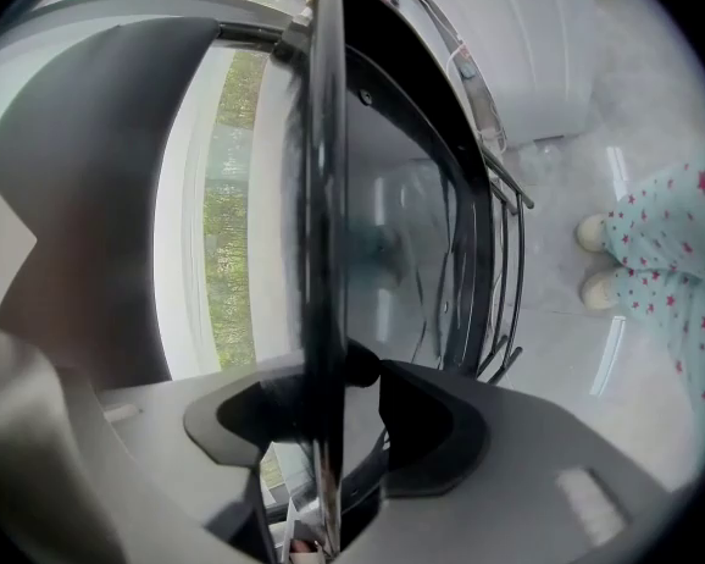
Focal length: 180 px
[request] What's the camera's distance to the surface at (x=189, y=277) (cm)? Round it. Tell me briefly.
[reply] The distance between the lens and the surface at (x=189, y=277) is 30 centimetres.
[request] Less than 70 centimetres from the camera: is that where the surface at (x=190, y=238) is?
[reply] yes
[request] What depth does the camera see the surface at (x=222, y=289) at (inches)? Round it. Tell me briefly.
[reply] Looking through the camera, the surface at (x=222, y=289) is about 14 inches away.
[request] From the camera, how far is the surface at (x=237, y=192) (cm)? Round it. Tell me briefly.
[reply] The surface at (x=237, y=192) appears at a camera distance of 36 centimetres.
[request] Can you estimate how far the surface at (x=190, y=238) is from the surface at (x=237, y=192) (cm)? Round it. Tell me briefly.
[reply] As the crow flies, the surface at (x=237, y=192) to the surface at (x=190, y=238) is 15 centimetres.
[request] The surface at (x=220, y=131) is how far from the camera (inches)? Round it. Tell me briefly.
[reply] The surface at (x=220, y=131) sits 12 inches from the camera.
